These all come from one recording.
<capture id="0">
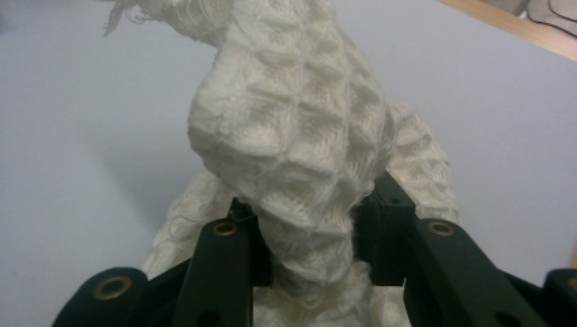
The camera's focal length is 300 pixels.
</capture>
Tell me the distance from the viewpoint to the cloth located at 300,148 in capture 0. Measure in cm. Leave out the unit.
6.5

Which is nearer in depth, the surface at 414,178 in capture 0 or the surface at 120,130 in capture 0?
surface at 414,178 in capture 0

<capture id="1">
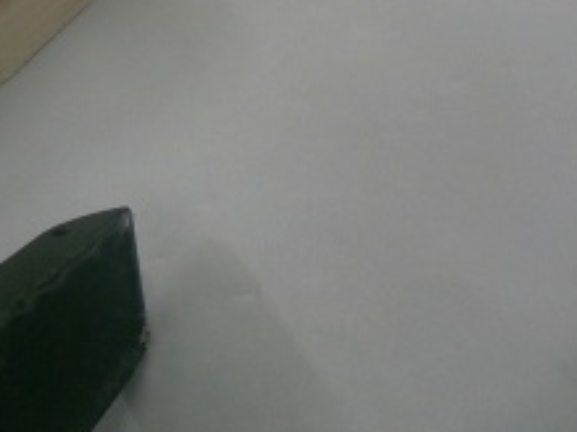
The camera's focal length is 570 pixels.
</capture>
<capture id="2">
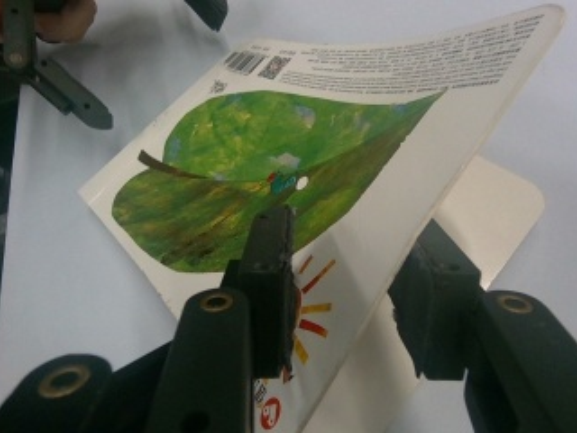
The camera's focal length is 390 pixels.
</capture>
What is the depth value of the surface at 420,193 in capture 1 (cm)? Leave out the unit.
10.5

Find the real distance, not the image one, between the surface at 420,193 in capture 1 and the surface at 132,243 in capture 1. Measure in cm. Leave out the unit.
5.1

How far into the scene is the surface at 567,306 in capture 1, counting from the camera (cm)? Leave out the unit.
9.3

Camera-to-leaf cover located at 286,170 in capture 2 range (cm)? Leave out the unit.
18.2

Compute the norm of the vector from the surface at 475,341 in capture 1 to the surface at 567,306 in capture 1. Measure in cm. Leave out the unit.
1.7

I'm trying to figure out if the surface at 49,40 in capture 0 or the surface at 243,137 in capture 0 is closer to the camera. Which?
surface at 243,137 in capture 0

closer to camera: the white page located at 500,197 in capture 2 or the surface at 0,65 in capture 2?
white page located at 500,197 in capture 2

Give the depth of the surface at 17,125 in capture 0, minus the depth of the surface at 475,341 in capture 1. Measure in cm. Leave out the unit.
13.3

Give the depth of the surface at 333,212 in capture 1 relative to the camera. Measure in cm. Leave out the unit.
10.6

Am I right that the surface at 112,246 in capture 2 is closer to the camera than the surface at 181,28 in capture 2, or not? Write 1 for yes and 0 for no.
1

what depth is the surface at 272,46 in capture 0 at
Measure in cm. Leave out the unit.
6.6

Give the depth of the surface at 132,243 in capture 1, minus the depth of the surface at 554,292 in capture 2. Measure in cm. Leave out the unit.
-5.5

